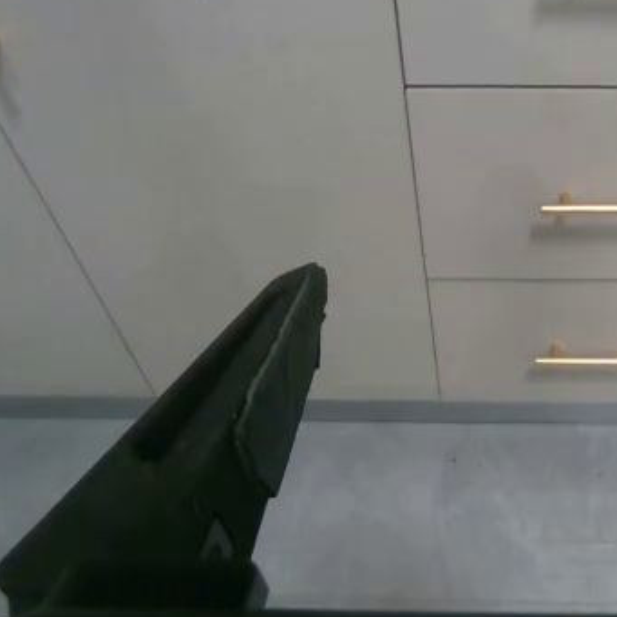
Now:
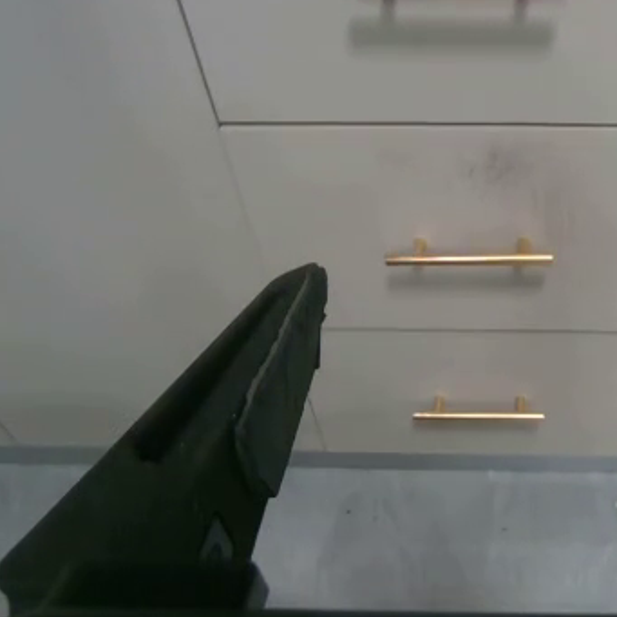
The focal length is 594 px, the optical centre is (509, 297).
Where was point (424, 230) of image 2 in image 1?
[565, 187]
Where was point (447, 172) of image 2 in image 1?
[596, 132]
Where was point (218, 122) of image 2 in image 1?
[404, 85]
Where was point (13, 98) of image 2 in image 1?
[230, 64]
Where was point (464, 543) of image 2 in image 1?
[572, 483]
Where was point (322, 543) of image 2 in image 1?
[442, 486]
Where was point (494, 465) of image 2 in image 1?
[590, 417]
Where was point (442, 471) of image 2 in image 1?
[542, 422]
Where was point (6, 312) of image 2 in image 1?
[168, 268]
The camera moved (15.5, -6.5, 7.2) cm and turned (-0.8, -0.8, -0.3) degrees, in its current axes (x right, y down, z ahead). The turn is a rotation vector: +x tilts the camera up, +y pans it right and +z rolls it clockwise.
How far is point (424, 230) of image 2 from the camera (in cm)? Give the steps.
Match in image 1: (565, 187)
Lens distortion: small
Without the rotation = (565, 187) rotated by (0.8, 0.8, 0.3) degrees = (574, 179)
Shift in x = 574 - 424 = 150 px
Pixels from centre = 574 - 509 = 65 px
Depth = (focal length * move right - pixels from centre * move ahead) / shift = (594 * 15.5 - 65 * 7.2) / 150 = (9207 - 468) / 150 = 8739 / 150 = 58.3 cm
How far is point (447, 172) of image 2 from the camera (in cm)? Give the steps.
Match in image 1: (596, 132)
Lens distortion: small
Without the rotation = (596, 132) rotated by (0.8, 0.8, 0.3) degrees = (606, 123)
Shift in x = 606 - 447 = 159 px
Pixels from centre = 606 - 509 = 97 px
Depth = (focal length * move right - pixels from centre * move ahead) / shift = (594 * 15.5 - 97 * 7.2) / 159 = (9207 - 698.4) / 159 = 8508.6 / 159 = 53.5 cm
